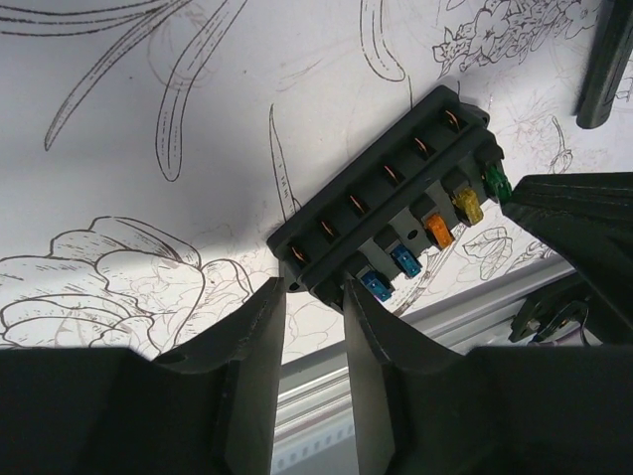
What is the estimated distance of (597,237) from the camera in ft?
0.395

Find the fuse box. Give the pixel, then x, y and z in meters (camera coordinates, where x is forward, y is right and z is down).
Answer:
[396,213], at (0.144, 0.030, -0.009)

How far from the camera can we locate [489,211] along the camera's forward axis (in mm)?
226

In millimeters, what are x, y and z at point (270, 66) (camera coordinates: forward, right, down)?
(116, -14, -51)

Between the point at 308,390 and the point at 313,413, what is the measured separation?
38 mm

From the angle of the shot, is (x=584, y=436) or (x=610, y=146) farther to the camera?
(x=610, y=146)

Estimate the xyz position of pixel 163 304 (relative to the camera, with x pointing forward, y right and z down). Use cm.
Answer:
(15.7, -6.2, 2.7)

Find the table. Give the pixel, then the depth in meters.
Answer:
[148, 148], 0.115 meters

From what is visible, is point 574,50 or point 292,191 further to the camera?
point 574,50

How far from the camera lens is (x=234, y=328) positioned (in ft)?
0.308

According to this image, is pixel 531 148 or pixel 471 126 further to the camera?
pixel 531 148

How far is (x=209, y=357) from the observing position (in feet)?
0.242

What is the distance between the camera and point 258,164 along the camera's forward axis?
0.446ft

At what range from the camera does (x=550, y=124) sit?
19.9cm

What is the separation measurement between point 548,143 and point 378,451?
20.2cm

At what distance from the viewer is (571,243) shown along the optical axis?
133 mm

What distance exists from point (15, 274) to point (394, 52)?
143mm

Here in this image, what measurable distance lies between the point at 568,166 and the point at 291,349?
0.201 metres

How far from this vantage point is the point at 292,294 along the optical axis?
7.53 inches
